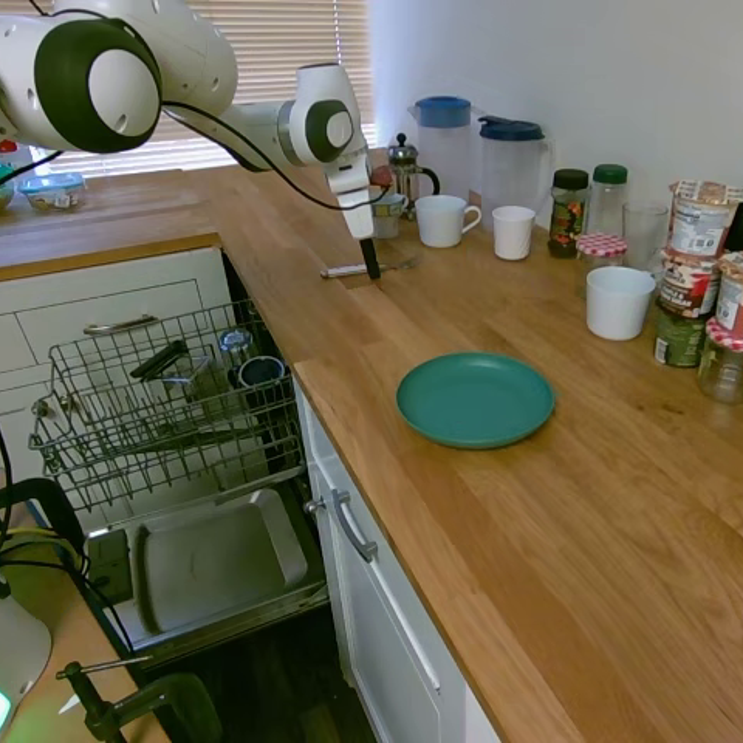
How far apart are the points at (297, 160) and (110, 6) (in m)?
0.346
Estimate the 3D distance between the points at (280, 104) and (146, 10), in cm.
30.6
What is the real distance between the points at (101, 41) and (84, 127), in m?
0.070
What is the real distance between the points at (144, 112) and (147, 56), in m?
0.050
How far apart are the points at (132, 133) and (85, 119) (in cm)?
3.9
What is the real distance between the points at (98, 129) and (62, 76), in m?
0.042
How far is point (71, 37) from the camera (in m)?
0.472
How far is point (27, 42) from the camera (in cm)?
47.8
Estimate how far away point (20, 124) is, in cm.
51.0
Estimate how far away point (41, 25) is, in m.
0.486
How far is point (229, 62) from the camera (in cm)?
66.4
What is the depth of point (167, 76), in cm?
60.8
